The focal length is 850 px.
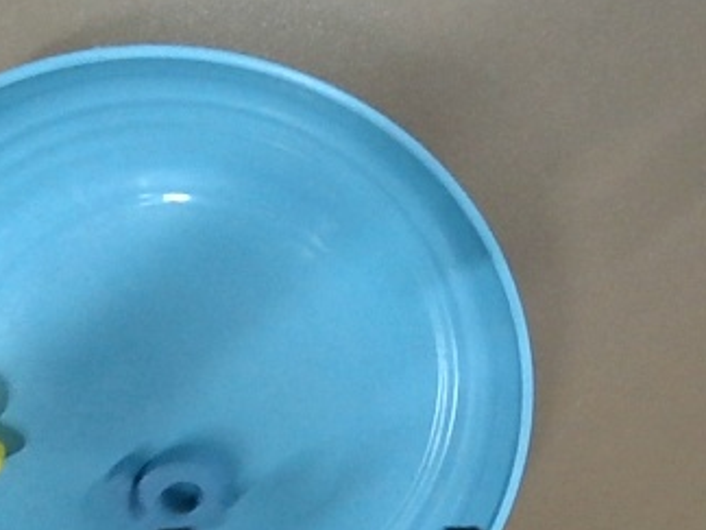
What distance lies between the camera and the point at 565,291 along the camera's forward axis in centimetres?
25.6

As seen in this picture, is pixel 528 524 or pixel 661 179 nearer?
pixel 661 179

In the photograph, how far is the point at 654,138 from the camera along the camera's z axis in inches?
9.78

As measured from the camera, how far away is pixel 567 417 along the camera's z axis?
0.873 ft

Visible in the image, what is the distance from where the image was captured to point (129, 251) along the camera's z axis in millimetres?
233

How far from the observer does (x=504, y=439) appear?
24.2 cm

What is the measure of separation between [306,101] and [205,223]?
0.046 meters

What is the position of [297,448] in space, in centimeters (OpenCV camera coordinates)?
(-1.6, 5.5, 25.3)

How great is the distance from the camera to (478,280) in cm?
23.3

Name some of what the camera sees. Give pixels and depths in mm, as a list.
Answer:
- blue letter [179, 491]: 251 mm

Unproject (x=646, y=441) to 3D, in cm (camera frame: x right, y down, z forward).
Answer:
(9.6, 5.8, 27.2)

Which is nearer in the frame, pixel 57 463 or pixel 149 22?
pixel 149 22

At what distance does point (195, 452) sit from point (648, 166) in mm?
159

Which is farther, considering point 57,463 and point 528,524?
point 528,524

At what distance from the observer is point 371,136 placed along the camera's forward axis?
0.715 feet

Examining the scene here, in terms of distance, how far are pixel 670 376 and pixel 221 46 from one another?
0.562 ft

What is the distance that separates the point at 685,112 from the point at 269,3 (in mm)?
126

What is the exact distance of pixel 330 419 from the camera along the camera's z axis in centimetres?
25.2
